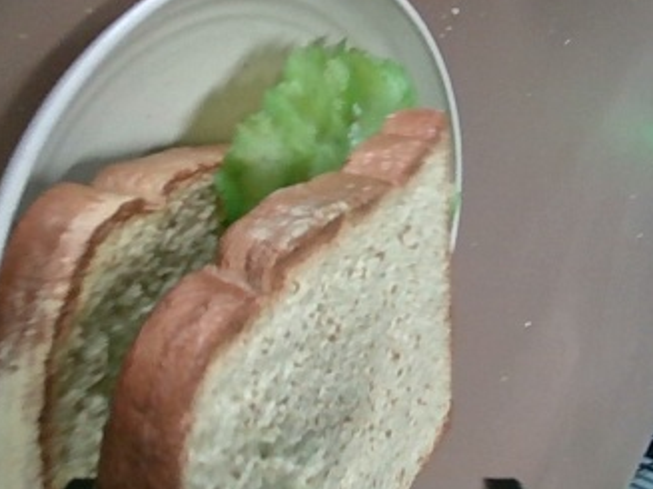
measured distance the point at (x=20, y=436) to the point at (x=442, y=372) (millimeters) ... 126
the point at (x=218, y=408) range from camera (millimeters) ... 145
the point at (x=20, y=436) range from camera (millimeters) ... 171
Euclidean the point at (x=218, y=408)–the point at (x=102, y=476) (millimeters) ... 27
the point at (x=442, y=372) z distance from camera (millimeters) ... 244
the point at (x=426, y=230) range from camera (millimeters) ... 207
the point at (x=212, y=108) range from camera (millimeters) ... 234
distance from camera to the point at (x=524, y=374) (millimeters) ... 493
